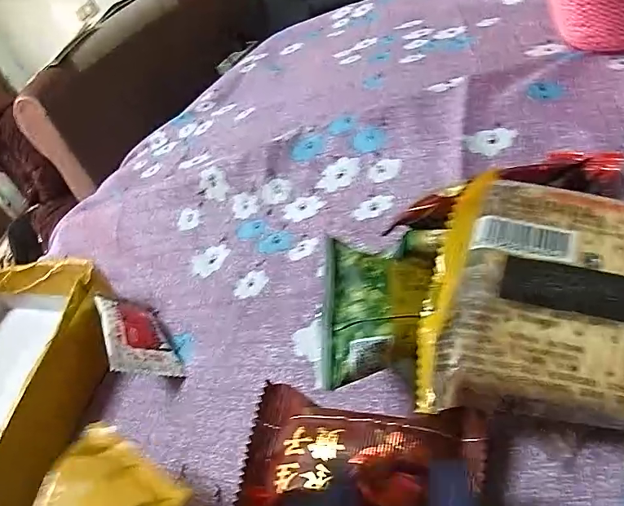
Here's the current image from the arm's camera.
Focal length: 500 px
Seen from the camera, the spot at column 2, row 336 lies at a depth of 37.8 cm.
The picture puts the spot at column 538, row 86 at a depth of 26.5 cm.
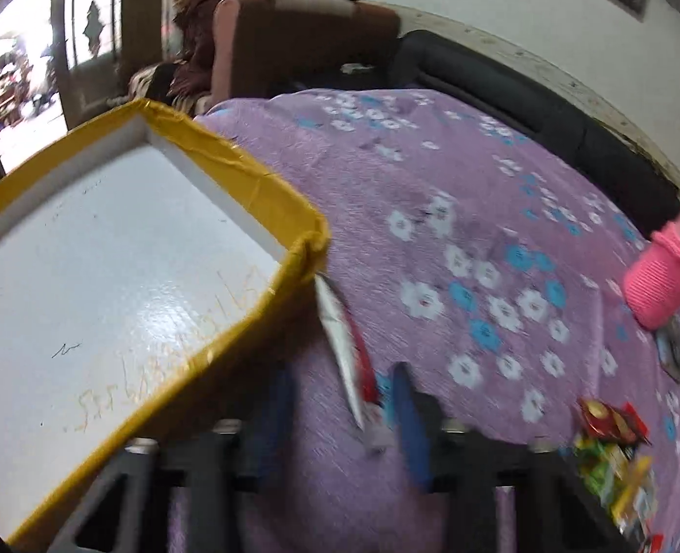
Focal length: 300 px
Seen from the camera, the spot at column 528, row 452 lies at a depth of 6.2 cm.
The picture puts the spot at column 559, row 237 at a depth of 25.1 cm.
